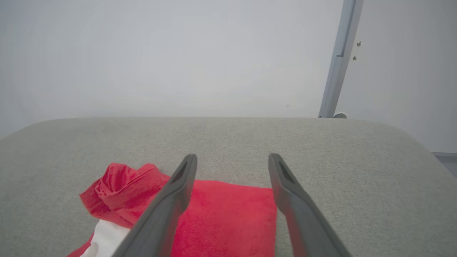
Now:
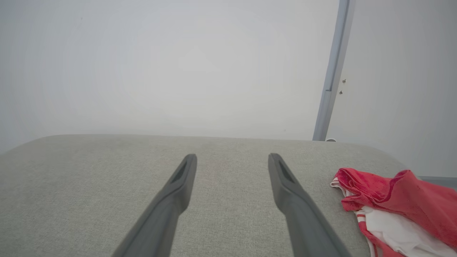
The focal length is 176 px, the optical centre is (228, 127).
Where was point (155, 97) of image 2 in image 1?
[142, 74]
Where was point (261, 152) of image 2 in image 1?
[254, 135]
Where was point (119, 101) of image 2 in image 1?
[105, 80]
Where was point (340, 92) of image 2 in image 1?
[354, 57]
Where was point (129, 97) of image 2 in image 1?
[114, 76]
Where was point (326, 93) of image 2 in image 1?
[336, 59]
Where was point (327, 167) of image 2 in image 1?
[330, 153]
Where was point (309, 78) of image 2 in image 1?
[316, 42]
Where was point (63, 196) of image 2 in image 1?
[40, 191]
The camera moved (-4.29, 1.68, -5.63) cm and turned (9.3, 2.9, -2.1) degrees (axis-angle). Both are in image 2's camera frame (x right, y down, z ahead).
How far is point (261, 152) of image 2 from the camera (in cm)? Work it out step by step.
Same point in image 1: (254, 135)
Lens distortion: small
With the camera's turn undone = (254, 135) rotated by (-9.3, -2.9, 2.1) degrees = (245, 165)
Parallax in x = 245 - 261 = -16 px
Pixels from centre = 245 - 228 = 17 px
Depth = (focal length * move right - pixels from centre * move ahead) / parallax = (176 * (-4.29) - 17 * (-5.63)) / (-16) = (-755.04 - (-95.71)) / (-16) = -659.33 / (-16) = 41.2 cm
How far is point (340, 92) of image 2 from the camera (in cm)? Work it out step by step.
Same point in image 1: (354, 57)
Lens distortion: small
With the camera's turn undone = (354, 57) rotated by (-9.3, -2.9, 2.1) degrees = (337, 94)
Parallax in x = 337 - 340 = -3 px, too small to triangulate
Estimated depth: about 60.8 cm
